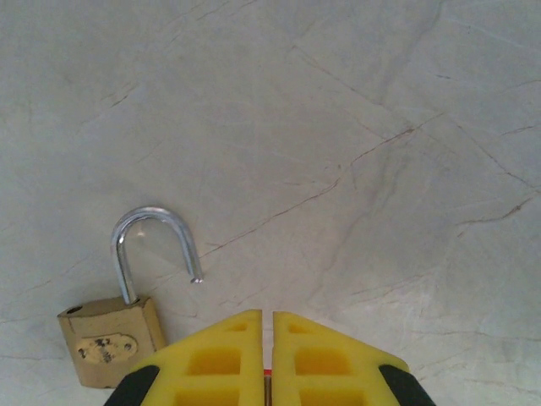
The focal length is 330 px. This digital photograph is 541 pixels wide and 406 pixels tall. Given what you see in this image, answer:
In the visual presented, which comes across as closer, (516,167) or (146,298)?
(516,167)

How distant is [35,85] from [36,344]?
0.450 ft

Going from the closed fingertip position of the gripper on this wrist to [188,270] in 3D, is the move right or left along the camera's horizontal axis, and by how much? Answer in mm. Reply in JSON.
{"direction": "left", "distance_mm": 38}

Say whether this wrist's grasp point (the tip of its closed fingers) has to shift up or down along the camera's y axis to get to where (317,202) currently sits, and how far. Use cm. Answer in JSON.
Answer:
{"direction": "up", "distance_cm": 3.6}

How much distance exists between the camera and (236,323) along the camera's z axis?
0.08 m

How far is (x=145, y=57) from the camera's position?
5.65 inches

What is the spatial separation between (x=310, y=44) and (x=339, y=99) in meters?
0.03

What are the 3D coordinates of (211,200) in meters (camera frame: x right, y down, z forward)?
(-0.025, -0.001, 0.151)

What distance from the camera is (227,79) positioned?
0.460ft

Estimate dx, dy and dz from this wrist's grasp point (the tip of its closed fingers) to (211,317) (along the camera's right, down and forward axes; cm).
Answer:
(-2.7, 2.1, 7.0)

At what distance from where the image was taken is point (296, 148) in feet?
0.47

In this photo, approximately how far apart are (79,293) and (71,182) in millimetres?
58

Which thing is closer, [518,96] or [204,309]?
[518,96]

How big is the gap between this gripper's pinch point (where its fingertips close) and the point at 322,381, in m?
0.04

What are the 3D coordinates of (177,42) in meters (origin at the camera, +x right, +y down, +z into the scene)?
(-0.038, -0.069, 0.141)

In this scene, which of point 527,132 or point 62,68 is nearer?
point 527,132

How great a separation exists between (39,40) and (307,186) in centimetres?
13.8

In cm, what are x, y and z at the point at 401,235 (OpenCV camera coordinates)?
(5.8, 1.3, 14.2)

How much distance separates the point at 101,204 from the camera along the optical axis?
16.0 centimetres

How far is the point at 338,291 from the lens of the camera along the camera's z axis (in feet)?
0.49

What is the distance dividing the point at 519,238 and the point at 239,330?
0.412 feet

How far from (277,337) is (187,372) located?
21mm

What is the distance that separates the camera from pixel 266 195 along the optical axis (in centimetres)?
14.7

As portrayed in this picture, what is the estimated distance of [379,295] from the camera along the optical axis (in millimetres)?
149

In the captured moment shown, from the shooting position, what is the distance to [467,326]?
145mm
